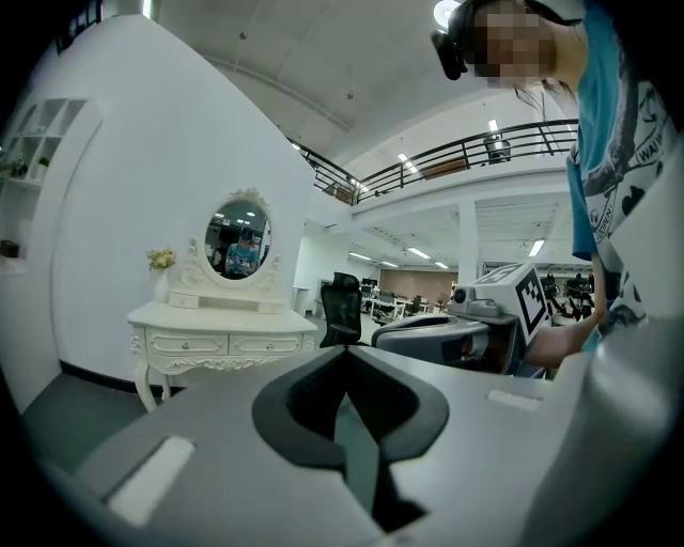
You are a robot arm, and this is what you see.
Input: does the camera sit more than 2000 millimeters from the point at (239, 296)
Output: no
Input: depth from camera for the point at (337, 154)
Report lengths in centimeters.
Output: 483.8
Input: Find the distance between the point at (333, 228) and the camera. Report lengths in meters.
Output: 4.354
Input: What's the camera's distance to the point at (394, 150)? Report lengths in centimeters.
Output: 443.0
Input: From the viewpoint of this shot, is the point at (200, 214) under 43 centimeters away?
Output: no
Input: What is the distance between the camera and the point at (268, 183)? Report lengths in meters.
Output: 1.074
